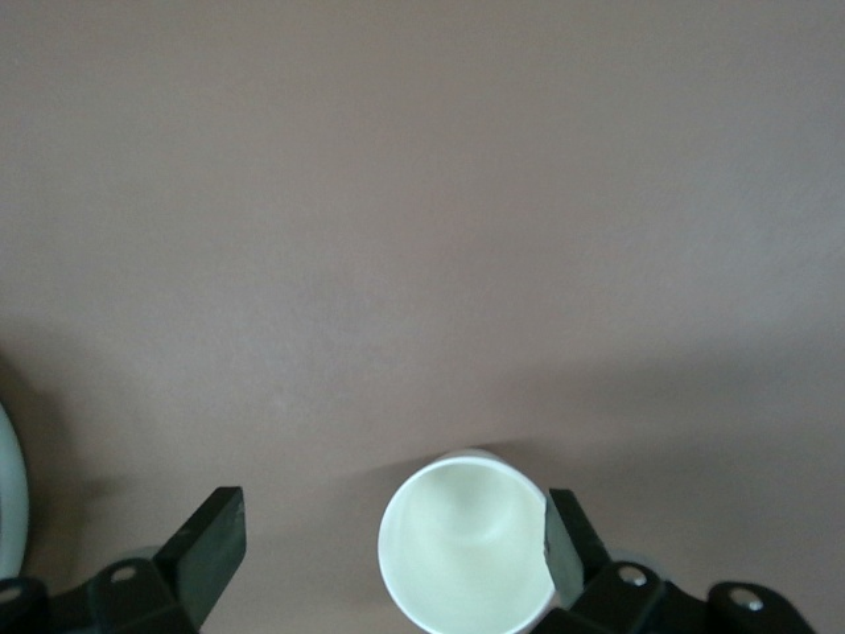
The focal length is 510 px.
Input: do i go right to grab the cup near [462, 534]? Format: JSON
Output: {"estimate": true}
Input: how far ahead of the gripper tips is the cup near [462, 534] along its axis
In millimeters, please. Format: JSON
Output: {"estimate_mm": 121}
